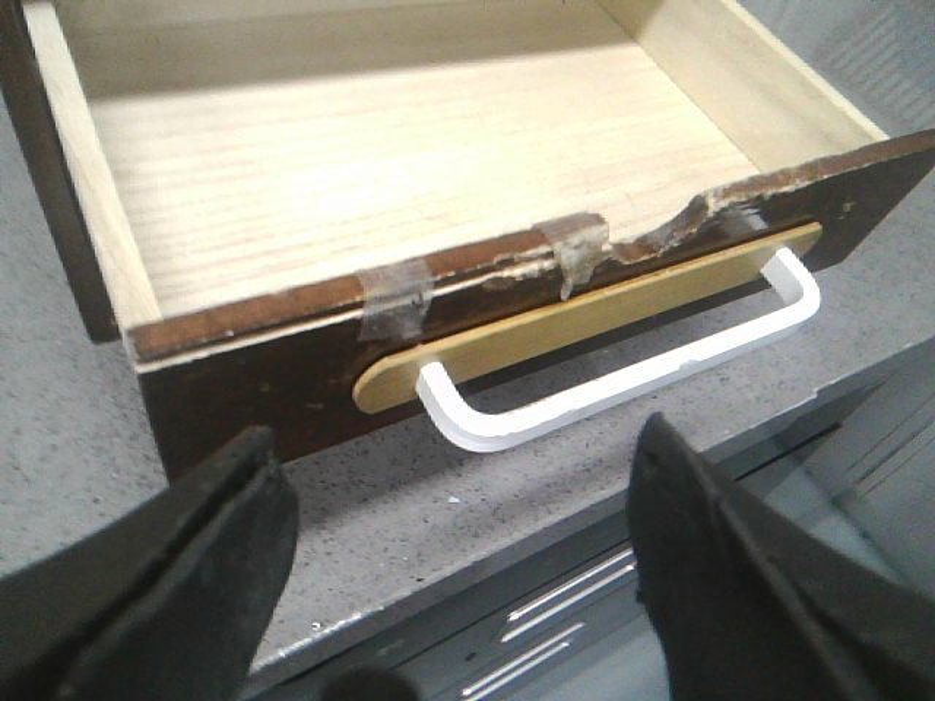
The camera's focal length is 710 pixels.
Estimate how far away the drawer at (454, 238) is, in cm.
31.9
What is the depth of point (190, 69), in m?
0.33
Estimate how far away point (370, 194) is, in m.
0.30
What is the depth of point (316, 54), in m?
0.35
